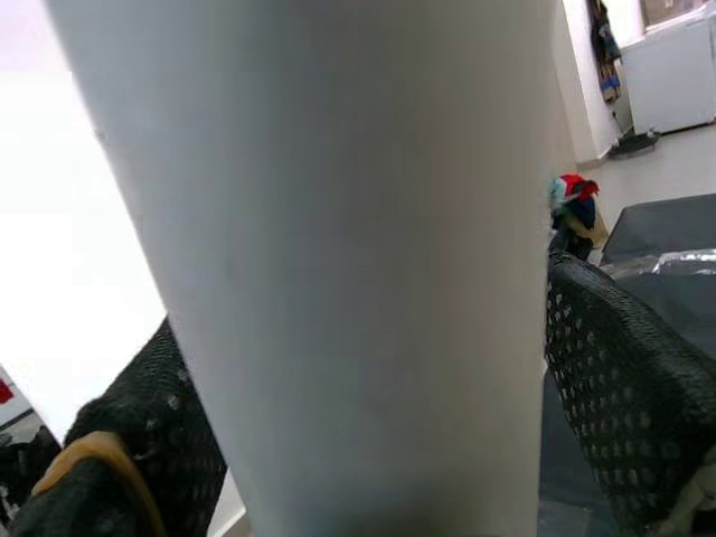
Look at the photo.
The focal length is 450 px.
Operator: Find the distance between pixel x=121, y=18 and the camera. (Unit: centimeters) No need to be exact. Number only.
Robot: 4
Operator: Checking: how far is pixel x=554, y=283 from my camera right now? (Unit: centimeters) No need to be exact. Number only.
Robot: 8
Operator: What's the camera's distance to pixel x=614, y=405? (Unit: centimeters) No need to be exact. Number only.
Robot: 6
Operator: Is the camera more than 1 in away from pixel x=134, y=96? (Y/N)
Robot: Y
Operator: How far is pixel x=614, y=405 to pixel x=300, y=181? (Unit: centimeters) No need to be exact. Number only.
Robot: 5
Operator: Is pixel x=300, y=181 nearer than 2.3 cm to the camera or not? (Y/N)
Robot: N
